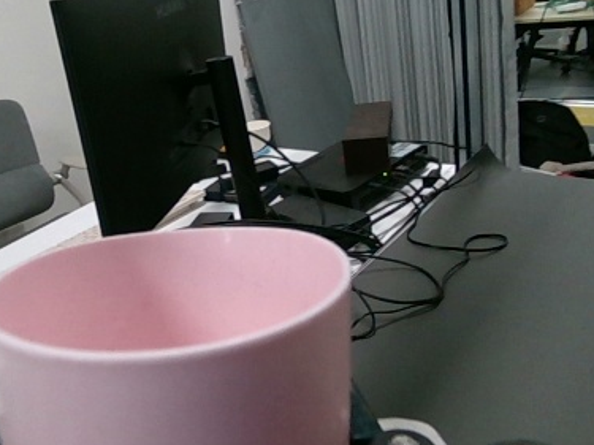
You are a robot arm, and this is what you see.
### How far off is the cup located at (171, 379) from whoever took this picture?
8.7 cm or so.

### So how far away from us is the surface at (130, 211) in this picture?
77.5 cm, roughly.

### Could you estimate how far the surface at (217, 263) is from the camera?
Approximately 14.8 cm.

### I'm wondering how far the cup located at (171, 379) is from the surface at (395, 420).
About 60.8 cm, straight-line.

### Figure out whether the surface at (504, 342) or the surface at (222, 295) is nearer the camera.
Closer: the surface at (222, 295)

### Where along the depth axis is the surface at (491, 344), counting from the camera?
It's about 74.4 cm away.

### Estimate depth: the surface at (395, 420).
Close to 65.6 cm.

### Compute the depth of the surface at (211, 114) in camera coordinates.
About 101.7 cm from the camera.

